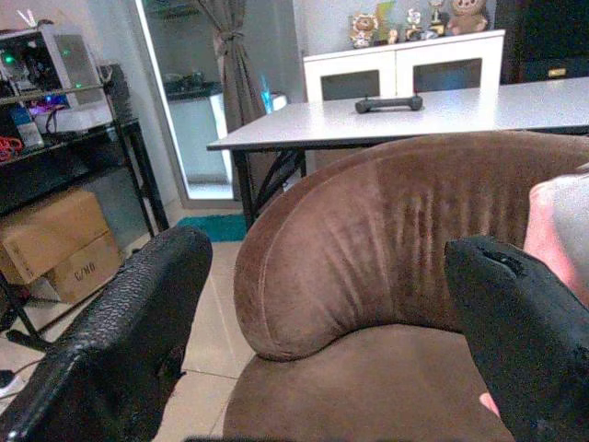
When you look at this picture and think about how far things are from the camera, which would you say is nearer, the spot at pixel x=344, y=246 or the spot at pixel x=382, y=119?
spot at pixel x=344, y=246
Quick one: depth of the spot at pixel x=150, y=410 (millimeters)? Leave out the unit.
69
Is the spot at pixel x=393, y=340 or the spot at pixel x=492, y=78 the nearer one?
spot at pixel x=393, y=340
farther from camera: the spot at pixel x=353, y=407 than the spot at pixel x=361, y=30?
No.
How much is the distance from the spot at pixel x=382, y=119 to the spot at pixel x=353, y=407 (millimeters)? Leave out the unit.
746
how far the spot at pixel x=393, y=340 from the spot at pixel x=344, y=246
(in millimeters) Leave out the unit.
212
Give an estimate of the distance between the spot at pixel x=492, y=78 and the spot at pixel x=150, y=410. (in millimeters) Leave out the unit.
1531
